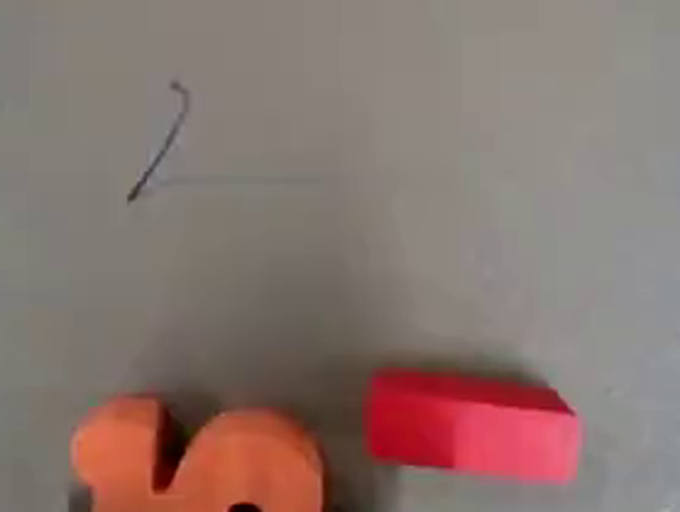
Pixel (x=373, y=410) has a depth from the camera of 5.7 in.
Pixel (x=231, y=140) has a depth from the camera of 5.8 in.
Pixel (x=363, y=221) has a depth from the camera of 5.9 in.
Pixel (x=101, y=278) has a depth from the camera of 5.9 in.
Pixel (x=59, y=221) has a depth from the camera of 5.9 in.
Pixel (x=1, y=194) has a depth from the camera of 5.8 in.
